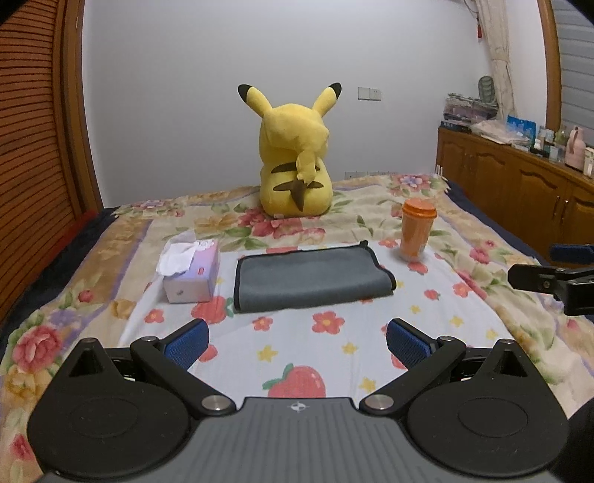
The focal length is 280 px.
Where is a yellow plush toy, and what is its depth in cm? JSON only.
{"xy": [296, 187], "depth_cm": 78.1}
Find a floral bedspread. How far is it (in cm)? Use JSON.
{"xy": [97, 302], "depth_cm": 48.0}
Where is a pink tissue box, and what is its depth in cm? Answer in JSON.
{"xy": [192, 285], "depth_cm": 47.2}
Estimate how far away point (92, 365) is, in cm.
7.2
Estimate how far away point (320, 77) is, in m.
1.50
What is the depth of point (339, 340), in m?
0.41
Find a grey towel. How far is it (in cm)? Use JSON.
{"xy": [297, 279], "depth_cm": 53.0}
